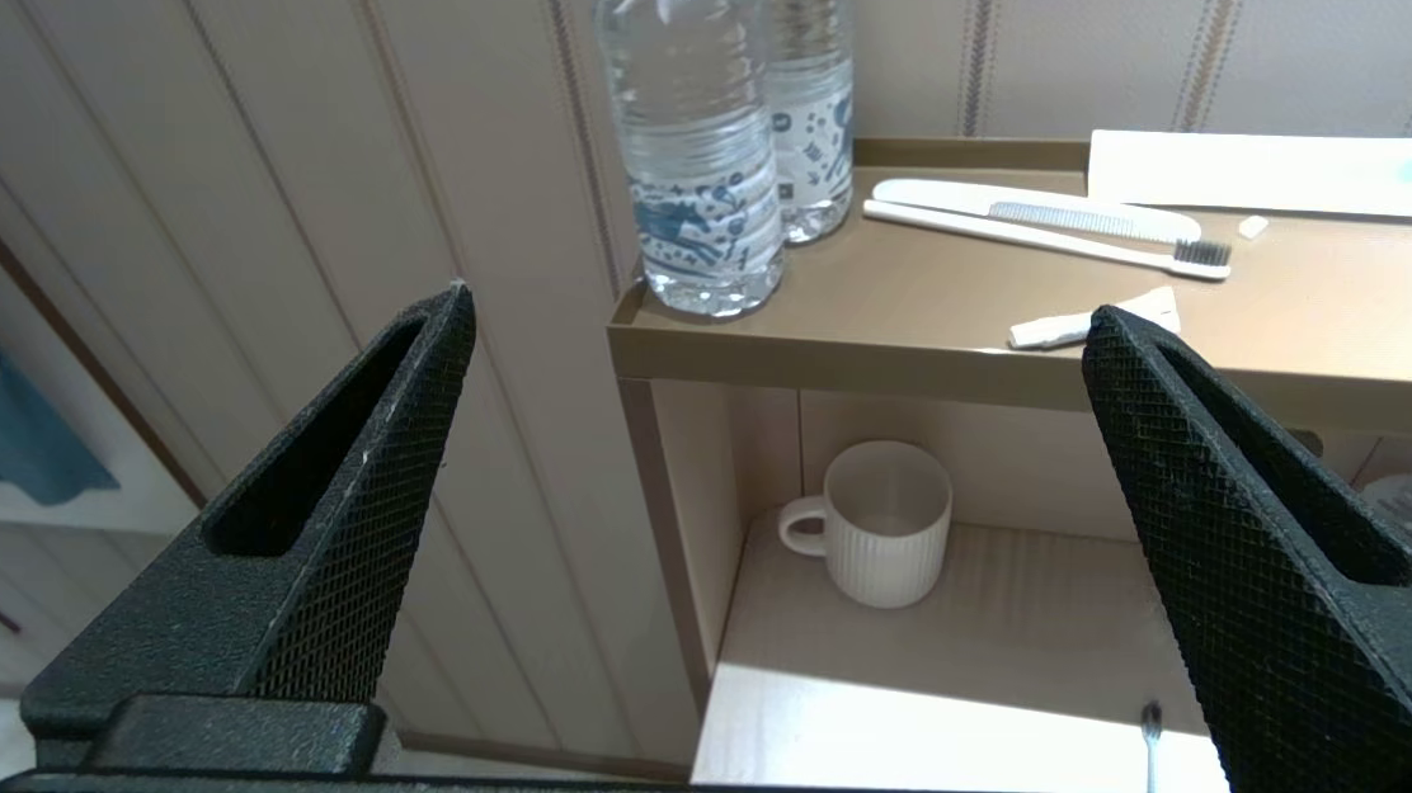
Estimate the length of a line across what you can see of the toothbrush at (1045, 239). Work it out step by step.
Real span: about 17.0 cm
Endpoints: (874, 218), (1227, 263)
Span in the image = sqrt((1227 - 874)^2 + (263 - 218)^2) = 356 px
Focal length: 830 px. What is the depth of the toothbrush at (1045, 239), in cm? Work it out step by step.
Depth = focal length * real span / span in the image = 830 * 17.0 / 356 = 39.6 cm
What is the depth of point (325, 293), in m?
0.675
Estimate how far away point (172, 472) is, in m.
0.882
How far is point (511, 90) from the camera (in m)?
0.528
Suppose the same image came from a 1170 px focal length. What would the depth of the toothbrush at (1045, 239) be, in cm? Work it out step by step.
Depth = focal length * real span / span in the image = 1170 * 17.0 / 356 = 55.9 cm
